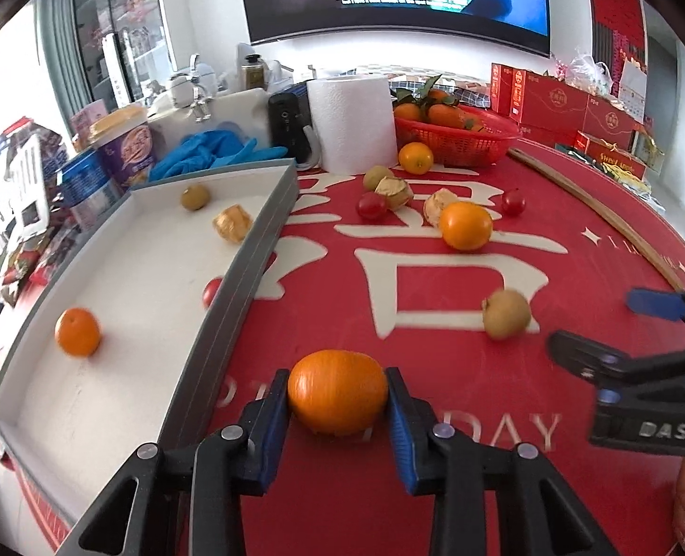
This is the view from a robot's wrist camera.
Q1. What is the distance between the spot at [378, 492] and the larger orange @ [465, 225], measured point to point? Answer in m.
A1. 0.154 meters.

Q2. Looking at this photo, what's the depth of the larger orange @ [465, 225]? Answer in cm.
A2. 16.8 centimeters.

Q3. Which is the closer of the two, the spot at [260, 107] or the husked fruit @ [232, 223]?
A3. The husked fruit @ [232, 223].

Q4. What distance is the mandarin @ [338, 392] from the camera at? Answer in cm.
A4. 9.1 centimeters.

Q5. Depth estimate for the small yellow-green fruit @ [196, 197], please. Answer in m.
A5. 0.247 meters.

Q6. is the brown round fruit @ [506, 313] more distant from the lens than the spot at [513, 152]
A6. No.

